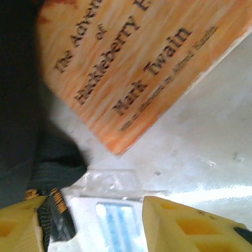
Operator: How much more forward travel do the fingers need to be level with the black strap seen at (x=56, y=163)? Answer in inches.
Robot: around 2.8 inches
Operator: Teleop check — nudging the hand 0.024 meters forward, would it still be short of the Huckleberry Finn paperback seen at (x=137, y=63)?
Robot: yes
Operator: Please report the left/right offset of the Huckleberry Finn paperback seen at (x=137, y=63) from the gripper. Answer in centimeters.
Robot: 2.1 centimeters to the right
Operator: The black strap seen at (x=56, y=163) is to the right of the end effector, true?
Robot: no
